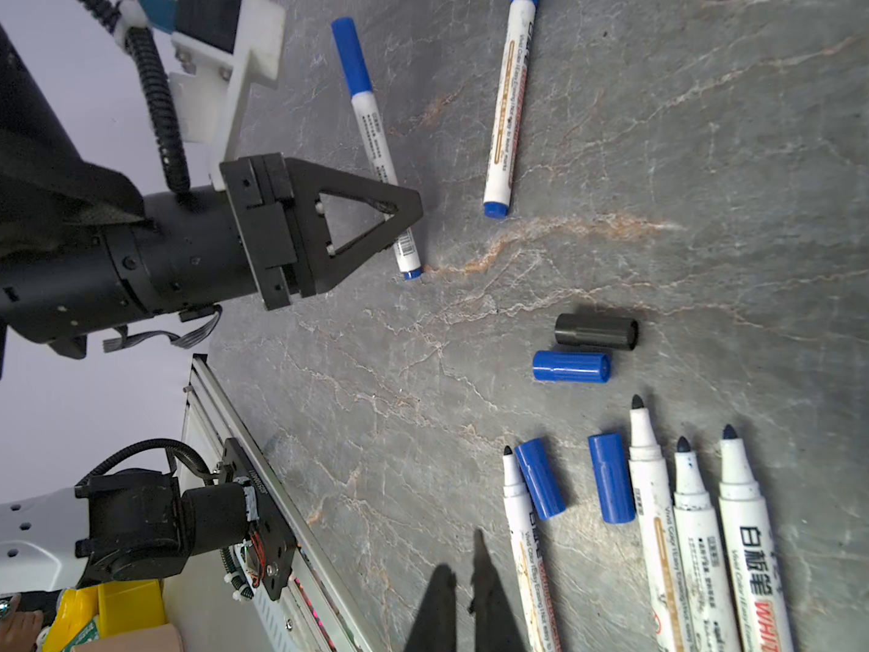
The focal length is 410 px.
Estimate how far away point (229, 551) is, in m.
0.50
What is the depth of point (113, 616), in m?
0.65
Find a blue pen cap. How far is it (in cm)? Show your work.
Position in the image: (555, 364)
Endpoints: (532, 365), (609, 368)
Size in pixels = √((609 - 532)² + (368 - 365)²) = 77 px
Real size ≈ 3.5 cm
Depth = focal length · real size / size in pixels = 410 · 3.5 / 77 = 18.6 cm
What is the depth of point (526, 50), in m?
0.21
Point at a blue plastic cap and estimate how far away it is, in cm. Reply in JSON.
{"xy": [343, 26], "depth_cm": 23.3}
